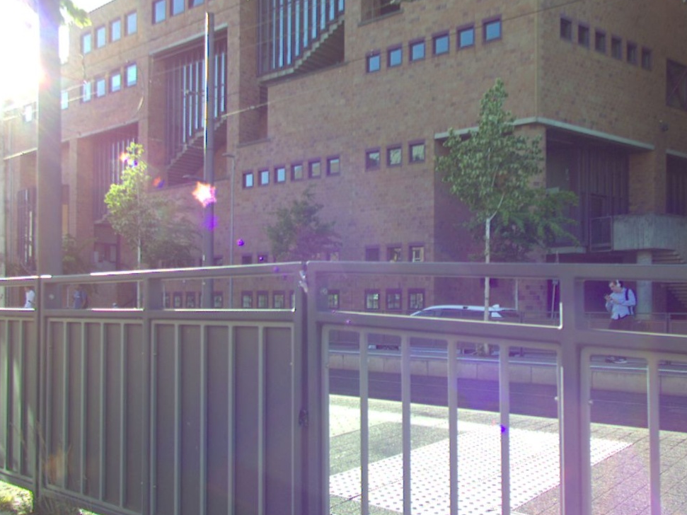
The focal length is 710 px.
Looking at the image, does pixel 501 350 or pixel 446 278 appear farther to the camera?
pixel 446 278

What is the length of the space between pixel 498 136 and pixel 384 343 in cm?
554

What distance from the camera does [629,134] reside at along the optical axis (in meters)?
32.2

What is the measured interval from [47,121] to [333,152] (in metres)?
31.7

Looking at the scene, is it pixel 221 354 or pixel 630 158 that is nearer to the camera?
pixel 221 354

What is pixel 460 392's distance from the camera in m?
10.8

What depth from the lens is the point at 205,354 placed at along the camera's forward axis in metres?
16.9

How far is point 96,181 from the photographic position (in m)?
50.3

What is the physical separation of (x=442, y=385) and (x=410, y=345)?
15.1 ft

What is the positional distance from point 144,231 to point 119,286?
25493 mm

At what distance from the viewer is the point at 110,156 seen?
49.0m

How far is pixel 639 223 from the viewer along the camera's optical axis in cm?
3009

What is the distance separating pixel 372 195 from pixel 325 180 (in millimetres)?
3039

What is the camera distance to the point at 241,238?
3831cm

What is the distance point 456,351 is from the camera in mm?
18160

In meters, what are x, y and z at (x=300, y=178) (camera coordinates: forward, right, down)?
(35.69, -2.19, -3.83)

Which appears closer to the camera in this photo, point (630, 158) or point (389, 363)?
point (389, 363)

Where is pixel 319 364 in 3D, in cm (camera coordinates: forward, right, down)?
(1466, -51, 218)

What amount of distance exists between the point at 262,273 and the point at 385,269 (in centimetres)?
786

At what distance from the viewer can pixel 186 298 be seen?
2181 mm

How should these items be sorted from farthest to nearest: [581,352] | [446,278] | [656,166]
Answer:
[656,166] → [446,278] → [581,352]

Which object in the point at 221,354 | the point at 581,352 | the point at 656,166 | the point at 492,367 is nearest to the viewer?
the point at 492,367

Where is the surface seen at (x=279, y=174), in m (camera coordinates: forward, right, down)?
(38.40, -3.50, -4.35)
